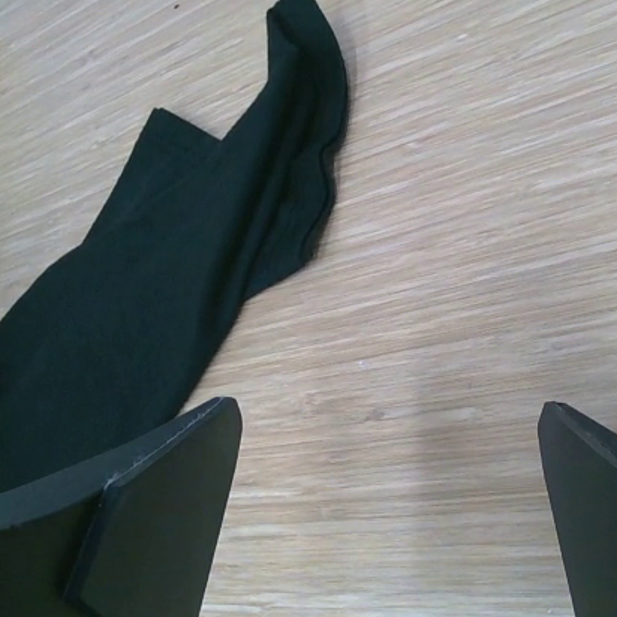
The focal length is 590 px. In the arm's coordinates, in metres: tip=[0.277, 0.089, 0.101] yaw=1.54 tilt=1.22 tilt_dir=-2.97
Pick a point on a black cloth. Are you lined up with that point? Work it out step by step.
Black cloth: at (96, 358)
Where the gripper would land if it went straight down: (497, 453)
Error right in the image ≈ -0.233 m
Error up in the image ≈ 0.063 m
Image right, in the arm's axes = (cos(yaw), sin(yaw)) = (cos(1.54), sin(1.54)) = (0.031, 1.000)
Image up, in the arm's axes = (-sin(yaw), cos(yaw)) = (-1.000, 0.031)
Move = error right × image right + error up × image up = -0.233 × (0.031, 1.000) + 0.063 × (-1.000, 0.031) = (-0.070, -0.231) m
New position = tip + move = (0.277, 0.089) + (-0.070, -0.231) = (0.207, -0.142) m
Distance to move = √((-0.070)² + (-0.231)²) = 0.241 m
Lined up (within 0.02 m)? 0.241 ≥ 0.02, so no
